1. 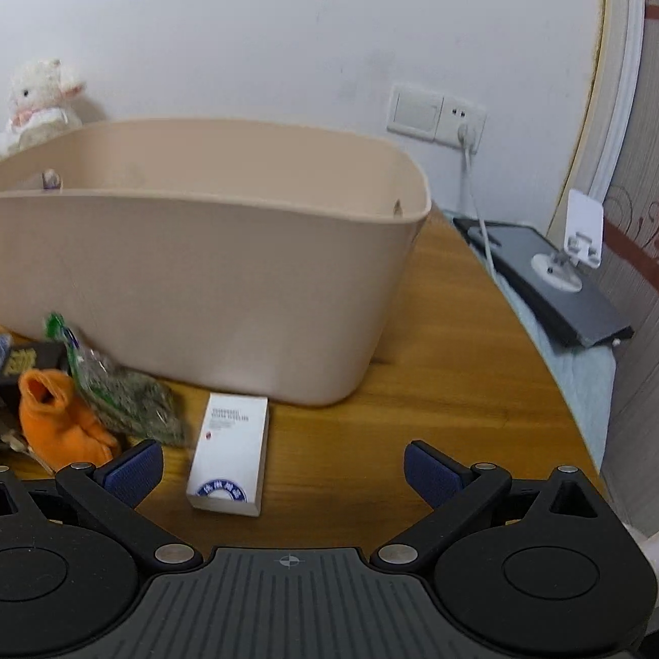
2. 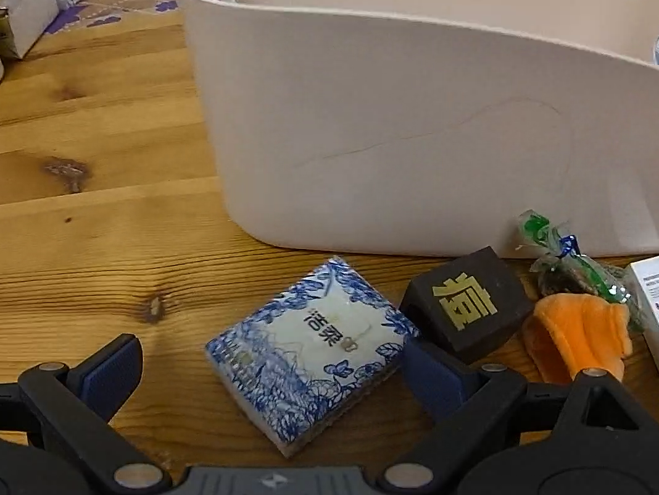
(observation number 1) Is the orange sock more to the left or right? left
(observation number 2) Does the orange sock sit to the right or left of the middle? right
